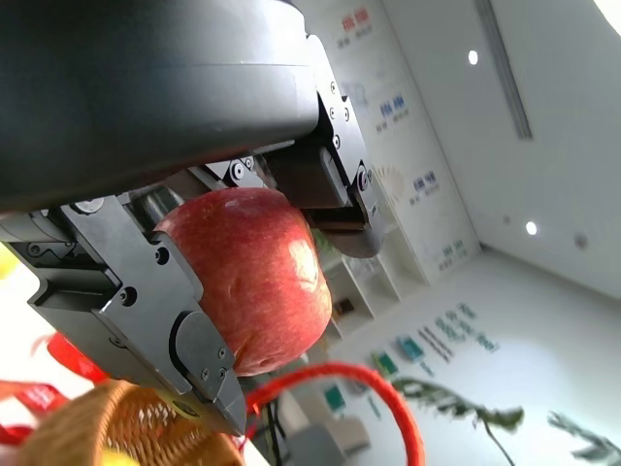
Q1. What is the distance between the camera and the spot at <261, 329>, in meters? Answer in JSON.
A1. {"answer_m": 0.13}

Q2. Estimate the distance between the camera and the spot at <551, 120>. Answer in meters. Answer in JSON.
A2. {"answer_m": 2.51}

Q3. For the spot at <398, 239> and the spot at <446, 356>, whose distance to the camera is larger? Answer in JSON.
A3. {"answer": "spot at <398, 239>"}

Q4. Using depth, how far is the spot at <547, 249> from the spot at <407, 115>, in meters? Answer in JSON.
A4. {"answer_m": 1.75}

